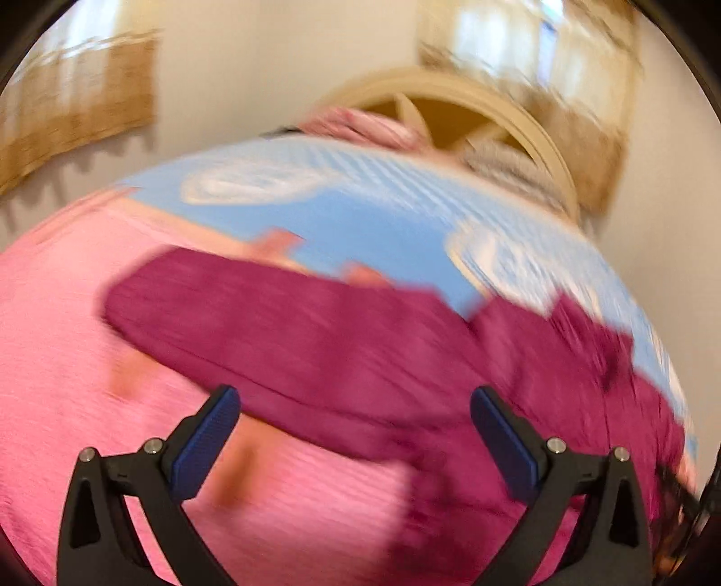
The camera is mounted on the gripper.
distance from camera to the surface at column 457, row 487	12 centimeters
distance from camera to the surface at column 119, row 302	18 centimeters
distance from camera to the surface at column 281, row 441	15 centimeters
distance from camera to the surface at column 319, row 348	20 centimeters
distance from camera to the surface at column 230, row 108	143 centimeters
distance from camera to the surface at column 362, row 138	106 centimeters
